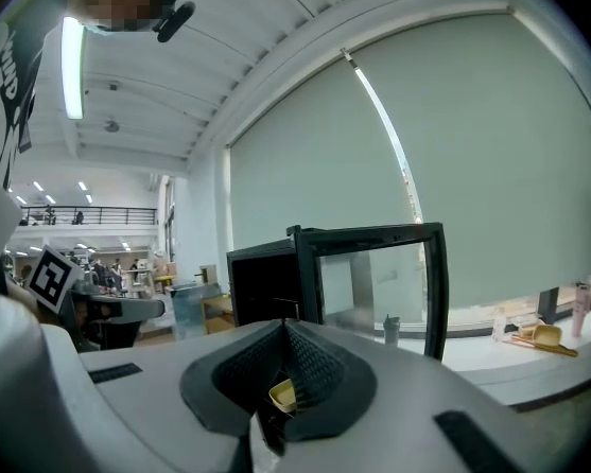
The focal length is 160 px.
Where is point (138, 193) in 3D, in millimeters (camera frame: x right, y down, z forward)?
(-6048, -1699, 4501)

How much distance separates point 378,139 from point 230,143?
73.14 inches

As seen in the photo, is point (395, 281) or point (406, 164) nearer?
point (395, 281)

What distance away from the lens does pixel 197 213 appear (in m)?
2.100

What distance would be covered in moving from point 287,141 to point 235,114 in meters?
0.905

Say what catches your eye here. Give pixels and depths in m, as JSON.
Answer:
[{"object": "fridge", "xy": [263, 281], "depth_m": 0.590}]

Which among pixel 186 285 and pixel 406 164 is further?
pixel 186 285

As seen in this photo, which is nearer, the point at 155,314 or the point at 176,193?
the point at 155,314

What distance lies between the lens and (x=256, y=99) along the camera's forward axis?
4.538 ft

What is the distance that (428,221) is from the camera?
2.409 feet

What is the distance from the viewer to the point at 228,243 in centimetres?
178.0

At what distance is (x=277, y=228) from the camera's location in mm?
1395

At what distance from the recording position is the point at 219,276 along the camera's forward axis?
1666mm

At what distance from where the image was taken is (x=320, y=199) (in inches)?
44.91

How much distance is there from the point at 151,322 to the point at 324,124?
311.0cm

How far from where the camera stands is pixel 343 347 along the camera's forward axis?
70 mm

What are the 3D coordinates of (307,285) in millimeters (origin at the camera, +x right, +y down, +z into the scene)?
(19, 79, 249)

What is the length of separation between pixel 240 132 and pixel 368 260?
2.139m
